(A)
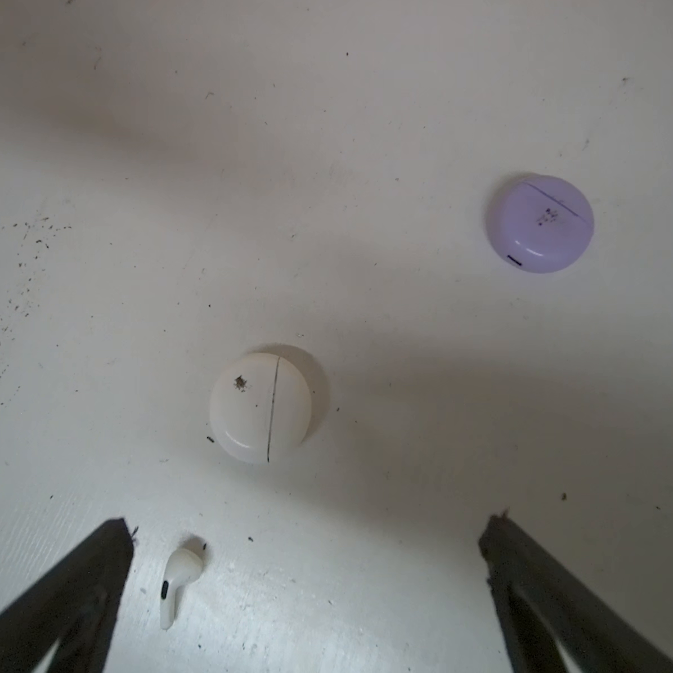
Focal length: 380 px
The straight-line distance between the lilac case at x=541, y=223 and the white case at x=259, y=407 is 165 mm.
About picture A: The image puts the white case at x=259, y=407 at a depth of 177 mm.
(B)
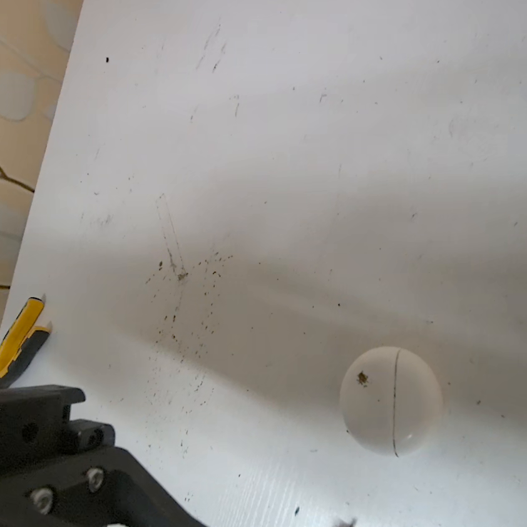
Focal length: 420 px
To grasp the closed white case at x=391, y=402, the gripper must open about 47 mm.
